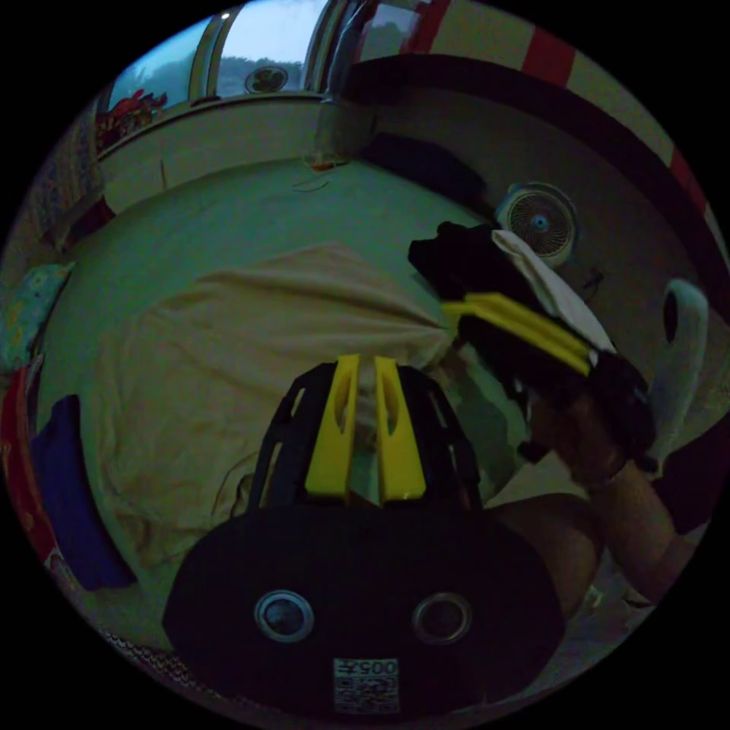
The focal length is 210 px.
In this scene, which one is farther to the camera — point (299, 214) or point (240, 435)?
point (299, 214)

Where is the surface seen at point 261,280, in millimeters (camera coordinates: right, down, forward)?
(-277, -238, 492)

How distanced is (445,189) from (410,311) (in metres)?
1.418

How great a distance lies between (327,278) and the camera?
53.7 cm

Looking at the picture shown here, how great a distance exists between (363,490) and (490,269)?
1.831 feet

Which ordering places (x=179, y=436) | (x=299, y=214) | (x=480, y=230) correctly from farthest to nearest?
(x=299, y=214) > (x=480, y=230) > (x=179, y=436)

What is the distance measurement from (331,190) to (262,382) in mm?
1125

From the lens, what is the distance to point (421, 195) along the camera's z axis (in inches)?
43.17

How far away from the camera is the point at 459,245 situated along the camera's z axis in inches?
17.98

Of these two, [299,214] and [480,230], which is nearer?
[480,230]

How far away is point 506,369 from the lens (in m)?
0.506

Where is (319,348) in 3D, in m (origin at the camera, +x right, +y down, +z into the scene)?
(-0.102, -0.049, 0.445)

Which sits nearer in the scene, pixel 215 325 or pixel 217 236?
pixel 215 325

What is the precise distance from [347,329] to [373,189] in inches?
43.57

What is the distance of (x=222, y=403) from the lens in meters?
0.358

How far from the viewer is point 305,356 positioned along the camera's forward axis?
16.98 inches

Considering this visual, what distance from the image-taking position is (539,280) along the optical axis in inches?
14.40

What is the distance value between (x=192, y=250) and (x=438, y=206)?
1.301 metres

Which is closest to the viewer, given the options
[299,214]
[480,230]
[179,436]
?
[179,436]

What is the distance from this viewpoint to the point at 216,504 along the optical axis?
28.3 cm

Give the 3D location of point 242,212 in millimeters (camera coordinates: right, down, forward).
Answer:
(-555, -702, 692)

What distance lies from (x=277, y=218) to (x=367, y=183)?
76.9 cm

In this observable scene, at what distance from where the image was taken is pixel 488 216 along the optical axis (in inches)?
45.11
